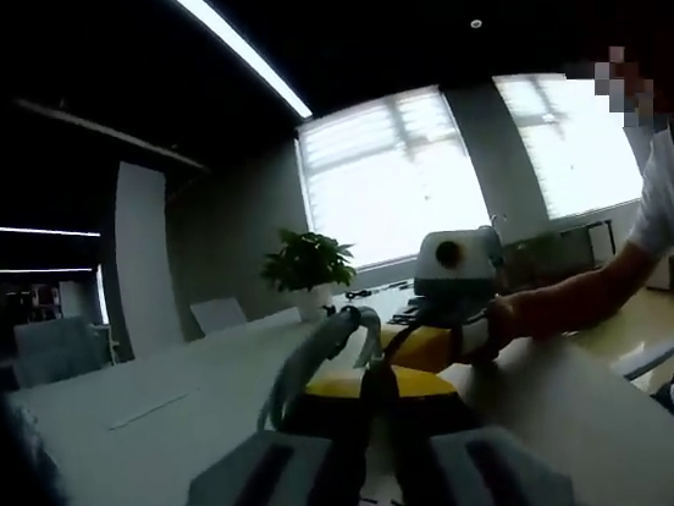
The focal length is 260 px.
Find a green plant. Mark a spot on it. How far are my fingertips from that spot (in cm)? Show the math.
Where the fingertips would meet: at (369, 350), depth ≈ 12.4 cm
Green plant: at (310, 259), depth ≈ 97.6 cm
Ahead = object depth - fingertip depth = 97.6 - 12.4 = 85.2 cm
Right of the fingertips ≈ -24.5 cm
Down from the fingertips ≈ -1.4 cm
Total distance = sqrt(ahead^2 + right^2 + down^2) = sqrt(85.2^2 + (-24.5)^2 + (-1.4)^2) = 88.7 cm
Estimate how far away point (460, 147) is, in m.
2.447
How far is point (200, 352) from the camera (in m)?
0.646
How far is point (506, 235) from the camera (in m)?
2.284
